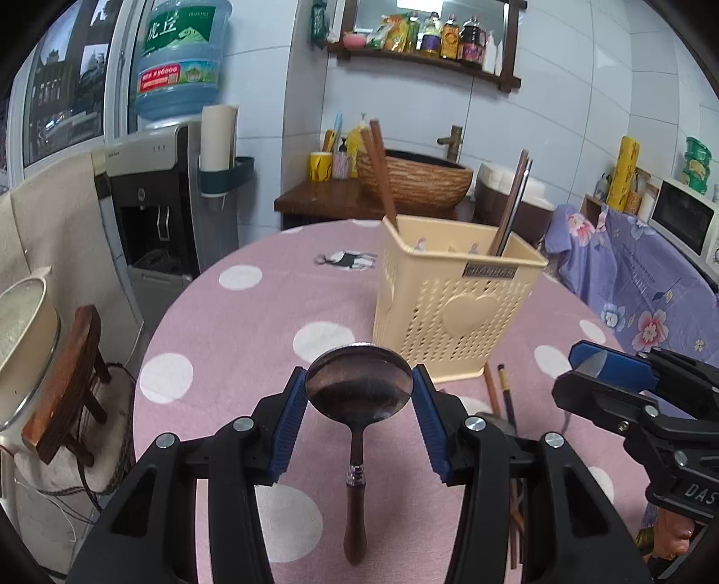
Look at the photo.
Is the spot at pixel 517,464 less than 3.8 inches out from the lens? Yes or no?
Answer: yes
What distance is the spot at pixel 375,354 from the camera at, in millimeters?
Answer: 103 millimeters
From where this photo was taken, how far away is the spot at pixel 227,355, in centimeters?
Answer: 27.9 centimeters
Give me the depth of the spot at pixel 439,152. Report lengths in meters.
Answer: 0.993 meters
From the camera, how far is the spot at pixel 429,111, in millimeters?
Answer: 892 millimeters
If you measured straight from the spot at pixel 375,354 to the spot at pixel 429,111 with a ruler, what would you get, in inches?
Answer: 45.1 inches
